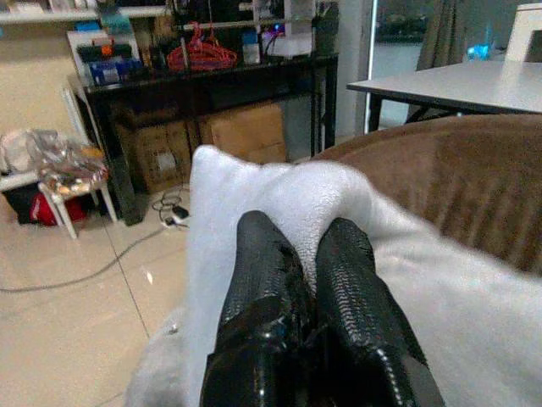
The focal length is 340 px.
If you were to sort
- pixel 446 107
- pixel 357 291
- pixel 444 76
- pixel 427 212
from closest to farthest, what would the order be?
1. pixel 357 291
2. pixel 427 212
3. pixel 446 107
4. pixel 444 76

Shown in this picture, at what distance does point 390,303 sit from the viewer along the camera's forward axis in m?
0.062

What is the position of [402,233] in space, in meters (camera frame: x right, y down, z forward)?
(0.047, 0.012, 0.122)

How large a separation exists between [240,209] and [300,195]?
0.050m

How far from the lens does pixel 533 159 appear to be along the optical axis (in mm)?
530

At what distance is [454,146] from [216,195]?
1.889 ft

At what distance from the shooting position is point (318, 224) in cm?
8.0

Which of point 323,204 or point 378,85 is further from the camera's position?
point 378,85

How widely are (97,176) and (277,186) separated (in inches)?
67.97

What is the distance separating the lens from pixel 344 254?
2.77 inches

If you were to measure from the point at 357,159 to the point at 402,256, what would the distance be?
55.7 cm

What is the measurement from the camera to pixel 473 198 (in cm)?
57.1

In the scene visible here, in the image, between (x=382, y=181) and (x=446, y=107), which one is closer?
(x=382, y=181)

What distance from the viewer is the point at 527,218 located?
51.8 centimetres

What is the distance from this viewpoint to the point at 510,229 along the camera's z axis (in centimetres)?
53.1

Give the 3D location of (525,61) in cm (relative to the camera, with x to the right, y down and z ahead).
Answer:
(86.1, -46.8, 116.0)

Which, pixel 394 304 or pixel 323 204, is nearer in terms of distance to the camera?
pixel 394 304

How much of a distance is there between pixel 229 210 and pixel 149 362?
583mm

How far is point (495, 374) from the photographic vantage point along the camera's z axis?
0.099 m

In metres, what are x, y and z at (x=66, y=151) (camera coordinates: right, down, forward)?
(-0.912, -0.217, 1.531)

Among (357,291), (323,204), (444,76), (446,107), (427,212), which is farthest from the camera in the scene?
(444,76)

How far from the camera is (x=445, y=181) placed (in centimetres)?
60.1

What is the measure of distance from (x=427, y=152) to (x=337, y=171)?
23.68 inches
